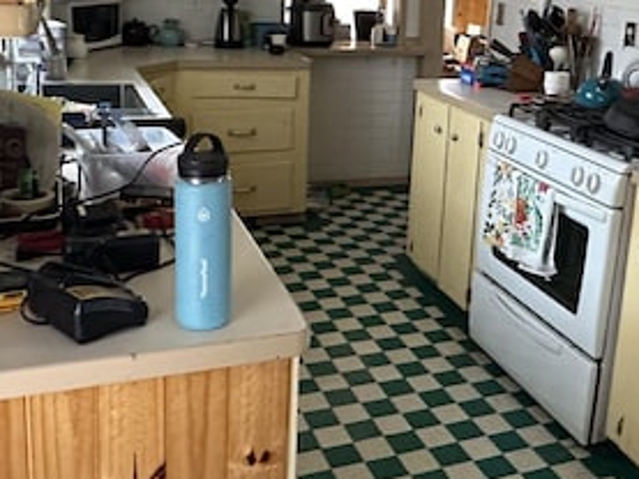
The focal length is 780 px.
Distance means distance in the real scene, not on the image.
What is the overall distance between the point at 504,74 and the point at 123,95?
5.11ft

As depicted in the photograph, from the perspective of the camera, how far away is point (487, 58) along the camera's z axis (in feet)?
11.1

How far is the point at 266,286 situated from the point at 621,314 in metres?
1.35

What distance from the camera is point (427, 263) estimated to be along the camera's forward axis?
11.3ft

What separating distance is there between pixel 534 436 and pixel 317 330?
0.97m

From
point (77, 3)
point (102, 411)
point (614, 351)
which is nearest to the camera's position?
point (102, 411)

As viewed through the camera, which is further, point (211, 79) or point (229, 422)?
point (211, 79)

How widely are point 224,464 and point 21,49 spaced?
6.42ft

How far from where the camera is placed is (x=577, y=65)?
3154mm

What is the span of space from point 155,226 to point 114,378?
470 millimetres

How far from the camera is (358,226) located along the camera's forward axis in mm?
4254

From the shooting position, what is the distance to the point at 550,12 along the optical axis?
3262 millimetres

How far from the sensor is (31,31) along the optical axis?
1.01 metres

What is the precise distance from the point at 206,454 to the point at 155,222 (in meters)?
0.50

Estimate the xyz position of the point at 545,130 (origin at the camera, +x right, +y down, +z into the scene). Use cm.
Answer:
(75, -36, 248)

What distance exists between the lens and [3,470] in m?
1.13

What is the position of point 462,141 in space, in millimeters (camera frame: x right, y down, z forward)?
(573, -392, 3047)

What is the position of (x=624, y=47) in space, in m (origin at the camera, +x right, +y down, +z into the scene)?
(1.21, -0.76, 2.92)

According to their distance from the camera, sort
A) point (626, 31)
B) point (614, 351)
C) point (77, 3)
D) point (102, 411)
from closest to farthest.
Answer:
point (102, 411)
point (614, 351)
point (626, 31)
point (77, 3)

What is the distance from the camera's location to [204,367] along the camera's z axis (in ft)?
3.71

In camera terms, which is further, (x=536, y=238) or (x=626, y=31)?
(x=626, y=31)

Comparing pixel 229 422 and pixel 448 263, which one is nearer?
pixel 229 422

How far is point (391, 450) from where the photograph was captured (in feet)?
8.01
